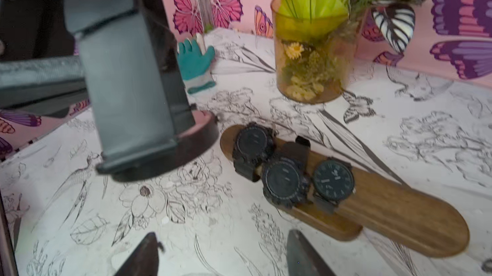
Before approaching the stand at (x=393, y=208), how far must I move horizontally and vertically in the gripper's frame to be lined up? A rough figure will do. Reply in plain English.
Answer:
In the tool frame, pointing the fingers straight at the stand at (x=393, y=208) calls for a shift of 162 mm right and 80 mm down.
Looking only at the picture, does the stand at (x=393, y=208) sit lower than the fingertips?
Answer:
No.
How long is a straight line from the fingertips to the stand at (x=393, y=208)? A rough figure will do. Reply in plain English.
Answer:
Right now, the stand at (x=393, y=208) is 203 mm from the gripper tips.
